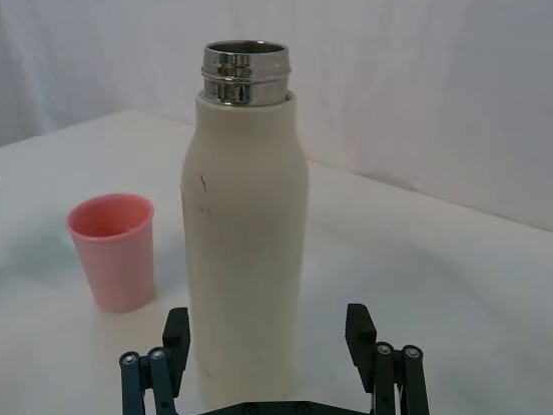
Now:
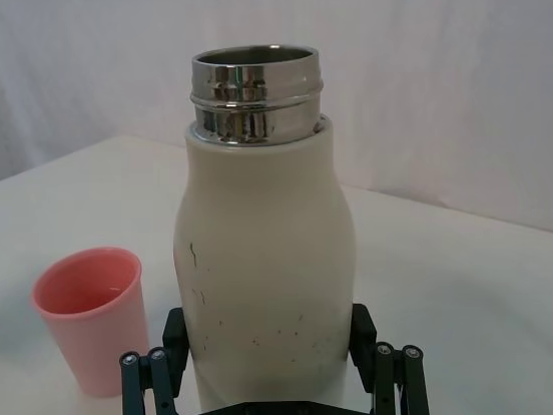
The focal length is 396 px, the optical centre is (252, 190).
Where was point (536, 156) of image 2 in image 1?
[492, 150]
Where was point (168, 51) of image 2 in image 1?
[181, 34]
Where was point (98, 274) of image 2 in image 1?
[116, 215]
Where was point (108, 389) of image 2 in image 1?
[121, 305]
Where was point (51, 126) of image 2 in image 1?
[64, 96]
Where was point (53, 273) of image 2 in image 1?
[82, 209]
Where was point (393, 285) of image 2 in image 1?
[360, 248]
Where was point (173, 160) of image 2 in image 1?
[178, 135]
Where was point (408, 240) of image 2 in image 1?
[378, 214]
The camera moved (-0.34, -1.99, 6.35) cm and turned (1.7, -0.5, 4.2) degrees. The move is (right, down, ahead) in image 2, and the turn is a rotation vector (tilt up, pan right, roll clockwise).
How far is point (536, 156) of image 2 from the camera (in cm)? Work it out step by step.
In image 1: (492, 150)
Lens distortion: small
Corrected for the turn = (492, 150) rotated by (-1.7, 0.5, -4.2) degrees = (493, 144)
Shift in x = 493 - 536 = -43 px
Pixels from centre = 493 - 252 = 241 px
Depth = (focal length · move right - pixels from centre · move ahead) / shift = (396 · (-0.34) - 241 · 6.35) / (-43) = (-134.64 - 1530.35) / (-43) = -1664.99 / (-43) = 38.7 cm
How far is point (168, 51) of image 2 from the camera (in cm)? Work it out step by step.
In image 1: (181, 34)
Lens distortion: small
Corrected for the turn = (181, 34) rotated by (-1.7, 0.5, -4.2) degrees = (175, 53)
Shift in x = 175 - 168 = 7 px, too small to triangulate
Estimated depth ≈ 57.9 cm
